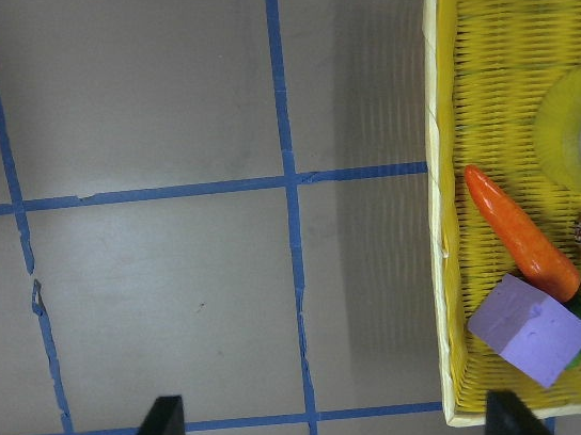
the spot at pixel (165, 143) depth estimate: 16.8 inches.
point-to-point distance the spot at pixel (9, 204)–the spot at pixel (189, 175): 6.5 inches.
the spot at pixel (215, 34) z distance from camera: 16.0 inches.
